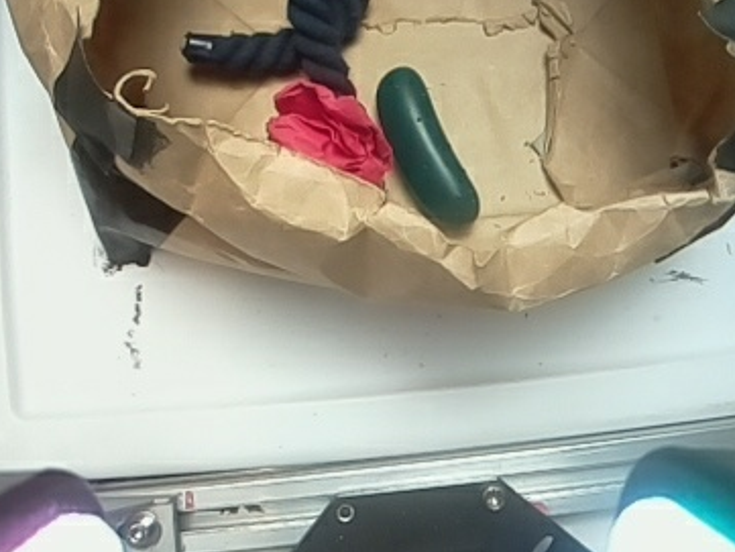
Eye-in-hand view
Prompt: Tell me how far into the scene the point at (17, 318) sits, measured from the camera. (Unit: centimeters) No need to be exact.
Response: 28 cm.

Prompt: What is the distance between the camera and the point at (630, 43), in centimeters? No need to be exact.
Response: 29 cm.

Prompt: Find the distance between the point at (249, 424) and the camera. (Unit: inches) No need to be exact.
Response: 11 in.

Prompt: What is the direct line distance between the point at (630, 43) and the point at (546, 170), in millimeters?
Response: 69 mm.

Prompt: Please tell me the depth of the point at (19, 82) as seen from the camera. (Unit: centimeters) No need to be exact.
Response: 29 cm.

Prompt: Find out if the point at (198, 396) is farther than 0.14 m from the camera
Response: Yes.

